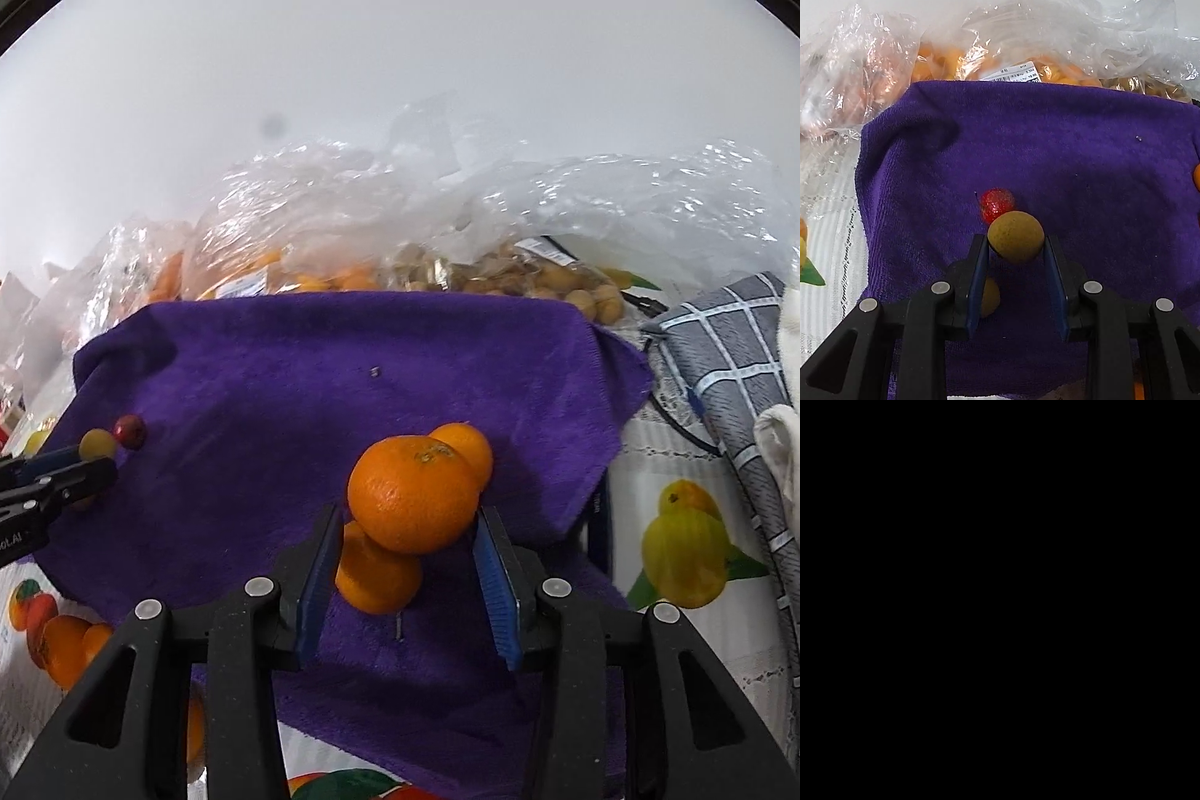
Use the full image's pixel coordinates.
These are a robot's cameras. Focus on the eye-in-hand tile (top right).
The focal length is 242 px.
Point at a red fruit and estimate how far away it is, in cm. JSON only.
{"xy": [996, 207], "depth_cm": 13.9}
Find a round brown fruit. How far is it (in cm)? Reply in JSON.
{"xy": [1015, 237], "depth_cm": 11.0}
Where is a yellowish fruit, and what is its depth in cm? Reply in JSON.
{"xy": [990, 296], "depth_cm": 10.7}
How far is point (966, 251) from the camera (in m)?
0.136
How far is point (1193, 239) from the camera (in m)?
0.155
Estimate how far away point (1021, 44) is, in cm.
21.2
